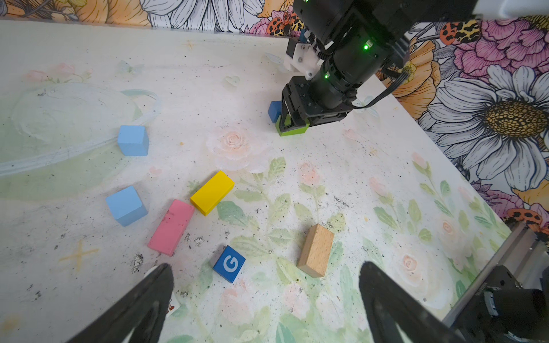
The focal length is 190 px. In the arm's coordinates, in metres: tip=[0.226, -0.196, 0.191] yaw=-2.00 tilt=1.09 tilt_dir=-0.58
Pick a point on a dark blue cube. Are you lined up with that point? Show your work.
Dark blue cube: at (229, 263)
Spot straight below the gripper: (225, 294)
Offset right in the picture ~ 0.001 m
Offset up in the picture ~ 0.030 m
Picture right, in the arm's axes = (cos(yaw), sin(yaw)) = (cos(-2.00), sin(-2.00)) = (-0.416, -0.909)
Picture up, in the arm's axes = (-sin(yaw), cos(yaw)) = (0.909, -0.416)
Move = offset right * picture right + offset up * picture up = 0.001 * (-0.416, -0.909) + 0.030 * (0.909, -0.416) = (0.027, -0.013) m
Goal = tip + move = (0.226, -0.196) + (0.027, -0.013) = (0.253, -0.209) m
Length of the move = sqrt(0.027**2 + (-0.013)**2) = 0.030 m
Lined up (within 0.02 m)? 0.030 >= 0.02, so no
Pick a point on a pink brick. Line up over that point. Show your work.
Pink brick: at (164, 239)
Spot straight below the gripper: (225, 294)
Offset right in the picture ~ -0.080 m
Offset up in the picture ~ 0.052 m
Picture right, in the arm's axes = (cos(yaw), sin(yaw)) = (cos(-2.00), sin(-2.00)) = (-0.416, -0.909)
Picture up, in the arm's axes = (-sin(yaw), cos(yaw)) = (0.909, -0.416)
Move = offset right * picture right + offset up * picture up = -0.080 * (-0.416, -0.909) + 0.052 * (0.909, -0.416) = (0.081, 0.051) m
Goal = tip + move = (0.226, -0.196) + (0.081, 0.051) = (0.307, -0.145) m
Length of the move = sqrt(0.081**2 + 0.051**2) = 0.096 m
Lined up already (within 0.02 m)? 0.096 >= 0.02, so no
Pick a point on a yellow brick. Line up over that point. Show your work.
Yellow brick: at (210, 194)
Spot straight below the gripper: (225, 294)
Offset right in the picture ~ -0.035 m
Offset up in the picture ~ 0.114 m
Picture right, in the arm's axes = (cos(yaw), sin(yaw)) = (cos(-2.00), sin(-2.00)) = (-0.416, -0.909)
Picture up, in the arm's axes = (-sin(yaw), cos(yaw)) = (0.909, -0.416)
Move = offset right * picture right + offset up * picture up = -0.035 * (-0.416, -0.909) + 0.114 * (0.909, -0.416) = (0.118, -0.016) m
Goal = tip + move = (0.226, -0.196) + (0.118, -0.016) = (0.344, -0.212) m
Length of the move = sqrt(0.118**2 + (-0.016)**2) = 0.119 m
Lined up already (within 0.02 m)? 0.119 >= 0.02, so no
